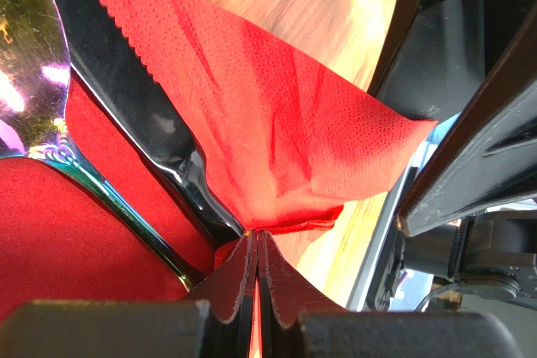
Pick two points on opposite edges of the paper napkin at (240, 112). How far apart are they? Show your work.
Physical span: about 5.7 cm
Edge pixels: (206, 177), (280, 39)
Span in pixels = sqrt((280 - 206)^2 + (177 - 39)^2) = 157 px
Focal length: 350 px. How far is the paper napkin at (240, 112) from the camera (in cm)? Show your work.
Distance from the camera = focal length * physical span / span in pixels = 350 * 5.7 / 157 = 12.7 cm
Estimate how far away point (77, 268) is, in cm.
9.6
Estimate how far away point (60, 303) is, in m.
0.033
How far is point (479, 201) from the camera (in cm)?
12.1
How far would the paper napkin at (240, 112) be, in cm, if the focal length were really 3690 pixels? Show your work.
Distance from the camera = focal length * physical span / span in pixels = 3690 * 5.7 / 157 = 134.0 cm
